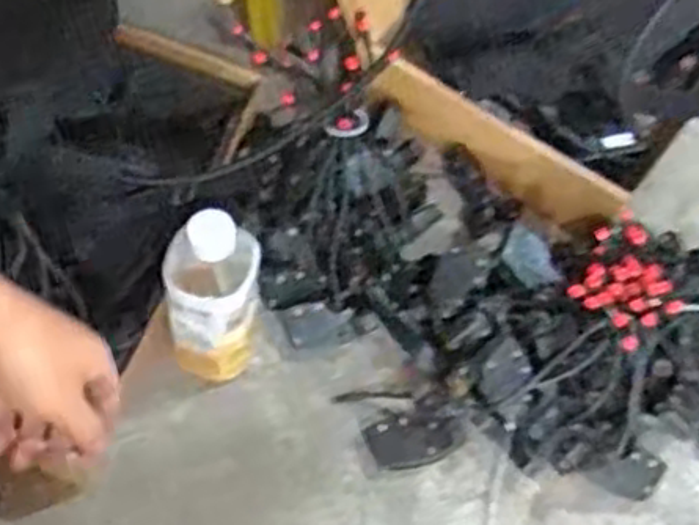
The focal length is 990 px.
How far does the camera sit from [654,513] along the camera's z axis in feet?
2.64

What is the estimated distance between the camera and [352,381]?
2.710 ft

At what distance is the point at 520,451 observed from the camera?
30.84 inches

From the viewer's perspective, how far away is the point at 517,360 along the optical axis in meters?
0.77

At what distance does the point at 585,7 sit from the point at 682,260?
9.08 inches

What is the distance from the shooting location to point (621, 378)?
0.80 metres

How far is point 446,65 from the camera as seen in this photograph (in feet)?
2.85

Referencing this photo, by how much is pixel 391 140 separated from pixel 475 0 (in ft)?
0.47

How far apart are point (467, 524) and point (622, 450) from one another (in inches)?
5.29

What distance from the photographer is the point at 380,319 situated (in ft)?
2.66

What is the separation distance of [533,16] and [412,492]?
0.42 metres

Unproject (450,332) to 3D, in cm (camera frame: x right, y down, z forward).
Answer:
(7.8, 5.4, 77.4)

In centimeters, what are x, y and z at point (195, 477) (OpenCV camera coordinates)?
(-12.2, 17.0, 77.7)

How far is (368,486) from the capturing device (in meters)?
0.79

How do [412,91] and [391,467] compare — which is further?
[412,91]

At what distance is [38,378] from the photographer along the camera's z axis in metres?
0.52

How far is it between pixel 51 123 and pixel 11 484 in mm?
292

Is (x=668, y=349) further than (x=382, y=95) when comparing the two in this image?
No

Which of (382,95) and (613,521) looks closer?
(613,521)

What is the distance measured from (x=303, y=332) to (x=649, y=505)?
311 mm

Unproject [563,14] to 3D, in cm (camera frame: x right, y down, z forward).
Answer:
(18.3, -21.3, 85.8)
